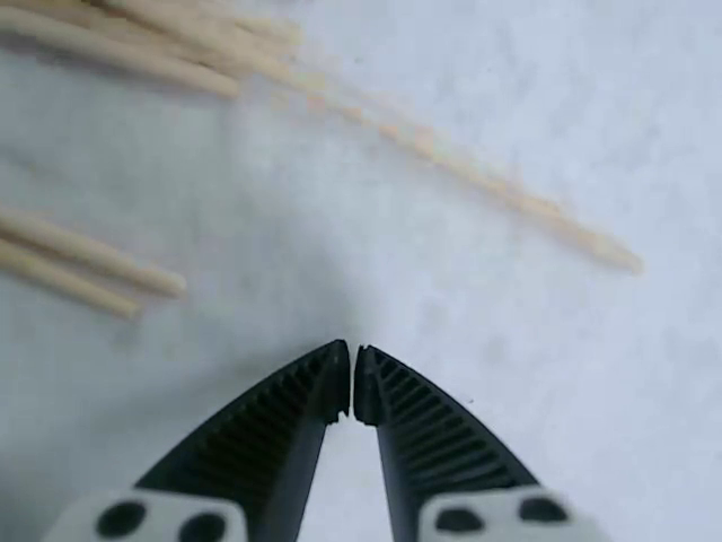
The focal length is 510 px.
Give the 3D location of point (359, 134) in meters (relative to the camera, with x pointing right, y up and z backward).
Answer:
(-0.004, 0.038, -0.141)

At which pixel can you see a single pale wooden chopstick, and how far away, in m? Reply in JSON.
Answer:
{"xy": [475, 178], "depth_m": 0.153}

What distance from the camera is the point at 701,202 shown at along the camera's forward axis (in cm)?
17.7

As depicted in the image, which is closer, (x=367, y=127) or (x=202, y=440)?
(x=202, y=440)

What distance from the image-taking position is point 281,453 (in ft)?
0.291

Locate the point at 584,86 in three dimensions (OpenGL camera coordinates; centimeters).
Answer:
(6.7, 5.8, -16.0)

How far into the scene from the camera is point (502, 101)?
0.153 meters

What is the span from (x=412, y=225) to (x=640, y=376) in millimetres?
102

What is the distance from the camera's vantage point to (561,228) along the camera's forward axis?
6.43 inches

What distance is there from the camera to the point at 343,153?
141mm

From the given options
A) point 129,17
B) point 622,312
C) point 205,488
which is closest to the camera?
point 205,488

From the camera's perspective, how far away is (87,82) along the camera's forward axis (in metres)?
0.122

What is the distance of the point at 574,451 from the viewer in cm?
17.6

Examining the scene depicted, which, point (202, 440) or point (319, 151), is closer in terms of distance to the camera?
point (202, 440)

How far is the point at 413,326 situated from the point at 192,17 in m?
0.100

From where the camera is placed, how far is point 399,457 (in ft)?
0.293

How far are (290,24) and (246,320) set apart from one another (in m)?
0.079
